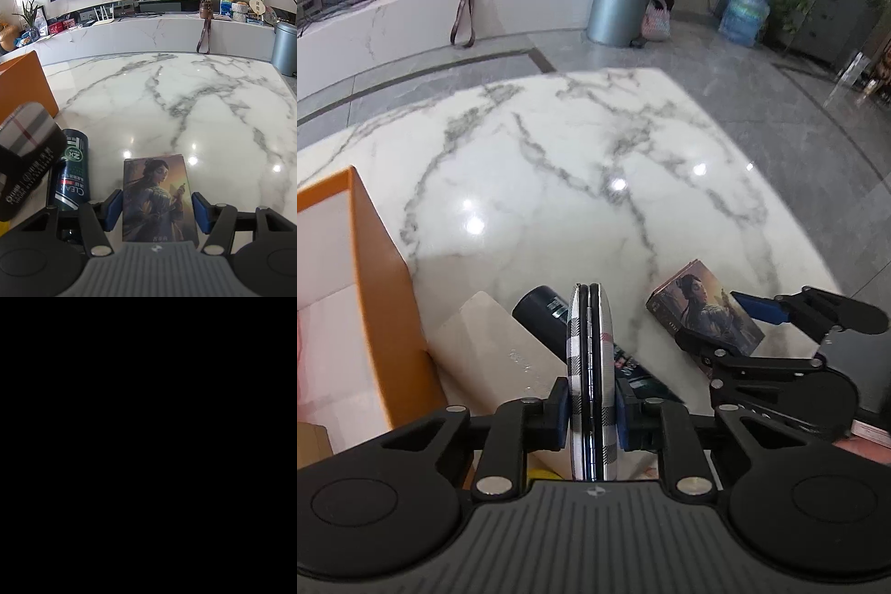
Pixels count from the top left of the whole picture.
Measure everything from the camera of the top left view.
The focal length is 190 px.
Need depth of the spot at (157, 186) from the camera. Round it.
14cm
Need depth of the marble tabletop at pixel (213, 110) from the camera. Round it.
26cm
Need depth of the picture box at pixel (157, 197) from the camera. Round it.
13cm
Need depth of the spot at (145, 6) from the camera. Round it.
144cm
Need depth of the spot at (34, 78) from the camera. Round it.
23cm
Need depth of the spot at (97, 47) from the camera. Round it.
156cm
